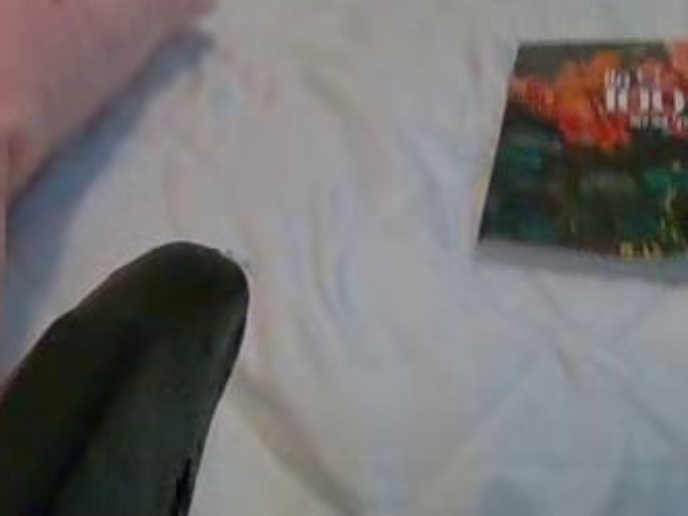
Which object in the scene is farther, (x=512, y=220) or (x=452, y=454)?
(x=512, y=220)

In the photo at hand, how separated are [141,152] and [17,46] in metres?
0.107

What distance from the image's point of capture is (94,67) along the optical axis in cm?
39.8

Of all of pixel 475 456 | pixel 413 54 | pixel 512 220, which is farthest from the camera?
pixel 413 54

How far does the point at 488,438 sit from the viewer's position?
31.1cm

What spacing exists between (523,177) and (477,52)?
0.148 m

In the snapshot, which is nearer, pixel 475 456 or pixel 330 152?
pixel 475 456

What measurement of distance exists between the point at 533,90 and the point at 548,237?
0.133m

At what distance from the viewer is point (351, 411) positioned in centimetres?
31.7

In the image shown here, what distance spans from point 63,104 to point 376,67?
20.5cm

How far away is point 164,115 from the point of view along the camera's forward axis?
0.473m

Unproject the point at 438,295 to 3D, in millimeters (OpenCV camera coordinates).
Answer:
(39, 16, 351)

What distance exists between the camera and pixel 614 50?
0.489 meters

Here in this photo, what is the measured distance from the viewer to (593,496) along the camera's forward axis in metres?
0.301

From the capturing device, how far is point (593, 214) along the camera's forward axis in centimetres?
38.0

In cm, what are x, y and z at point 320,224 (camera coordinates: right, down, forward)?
(-1.0, -1.5, 39.1)

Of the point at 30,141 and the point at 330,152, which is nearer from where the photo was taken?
the point at 30,141

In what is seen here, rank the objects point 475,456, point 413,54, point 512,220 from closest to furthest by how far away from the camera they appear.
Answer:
point 475,456 → point 512,220 → point 413,54

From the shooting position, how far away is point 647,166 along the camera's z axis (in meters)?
0.403

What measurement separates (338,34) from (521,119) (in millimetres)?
162

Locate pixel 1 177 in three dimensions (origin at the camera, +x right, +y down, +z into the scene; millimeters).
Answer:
(-124, -30, 319)

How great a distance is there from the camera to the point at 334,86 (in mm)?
494
